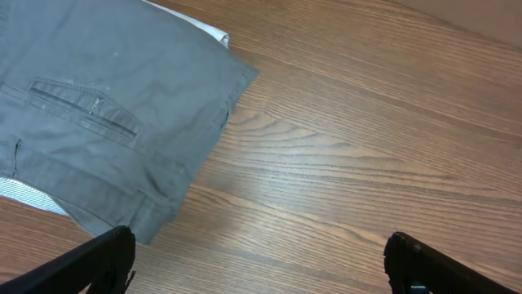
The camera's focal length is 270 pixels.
| planar end effector move to the grey cloth at (x=124, y=85) | Left: 16.1 cm / up: 0.2 cm |
| camera range to the grey cloth at (x=124, y=85) | 30.8 cm |
